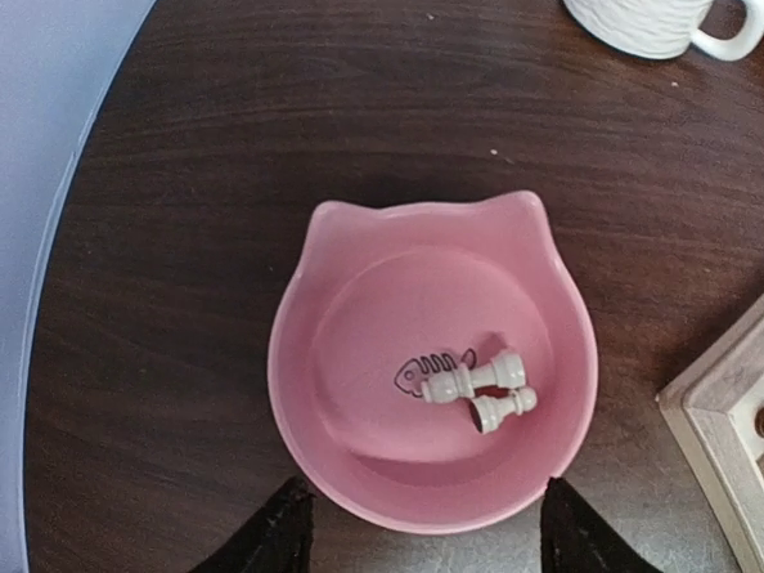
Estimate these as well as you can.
The left-right offset of the pink bowl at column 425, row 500 with respect to the end effector is 1 mm to the left.
To be level with the pink bowl, the gripper must still advance 44 mm.
